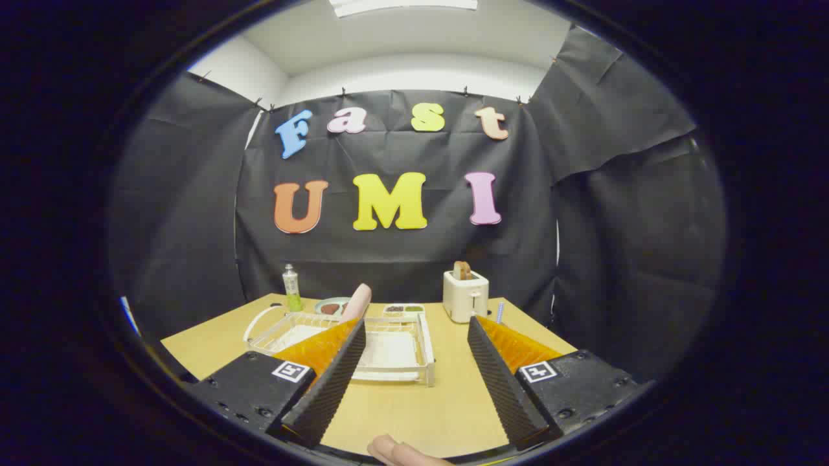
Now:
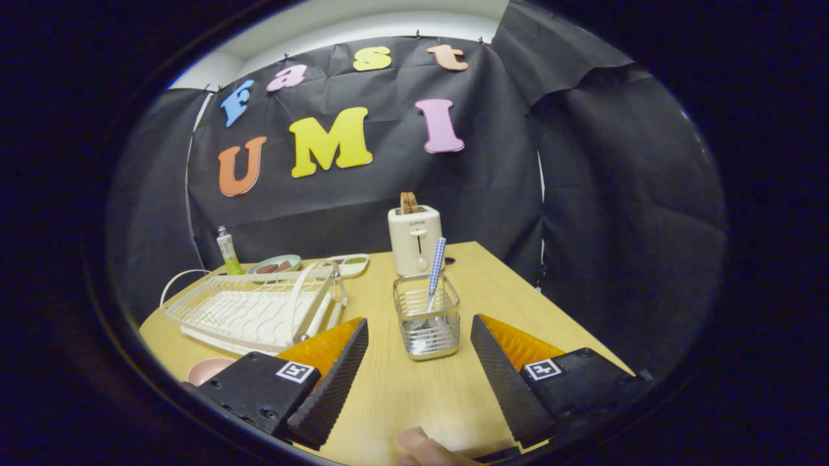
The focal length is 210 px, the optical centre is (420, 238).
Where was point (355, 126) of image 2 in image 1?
[415, 192]
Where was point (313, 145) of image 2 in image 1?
[375, 204]
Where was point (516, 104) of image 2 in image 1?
[544, 176]
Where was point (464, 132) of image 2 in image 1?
[501, 205]
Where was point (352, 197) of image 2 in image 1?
[408, 255]
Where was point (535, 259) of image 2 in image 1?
[546, 309]
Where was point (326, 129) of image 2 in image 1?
[388, 190]
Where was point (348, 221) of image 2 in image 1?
[402, 274]
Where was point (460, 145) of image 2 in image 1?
[497, 218]
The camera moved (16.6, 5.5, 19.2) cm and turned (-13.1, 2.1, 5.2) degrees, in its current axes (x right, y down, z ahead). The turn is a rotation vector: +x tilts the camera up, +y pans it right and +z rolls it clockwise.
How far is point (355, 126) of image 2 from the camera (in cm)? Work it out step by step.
Same point in image 1: (415, 192)
Lens distortion: too large to triangulate
Estimated depth ≈ 69.0 cm
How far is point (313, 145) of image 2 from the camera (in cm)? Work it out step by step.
Same point in image 1: (375, 204)
Lens distortion: too large to triangulate
Estimated depth ≈ 68.0 cm
